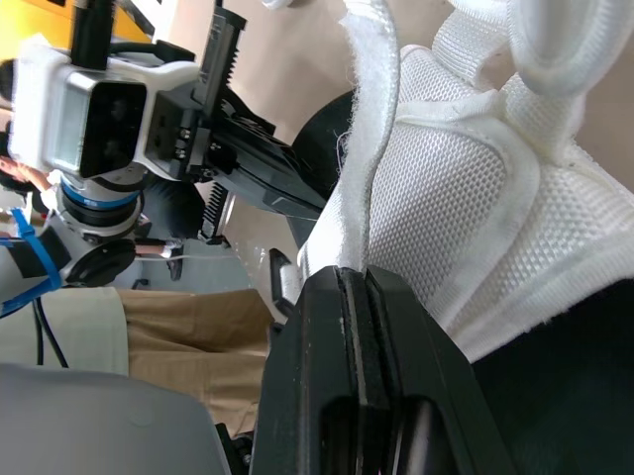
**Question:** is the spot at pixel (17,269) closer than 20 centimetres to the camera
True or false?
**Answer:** false

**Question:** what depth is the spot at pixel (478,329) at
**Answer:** around 9.2 centimetres

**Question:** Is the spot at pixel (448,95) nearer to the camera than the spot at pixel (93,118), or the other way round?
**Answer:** the spot at pixel (448,95)

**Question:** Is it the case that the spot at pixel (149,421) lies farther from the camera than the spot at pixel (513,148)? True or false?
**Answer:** true

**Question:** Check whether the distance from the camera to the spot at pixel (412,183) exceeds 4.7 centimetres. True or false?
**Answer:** true

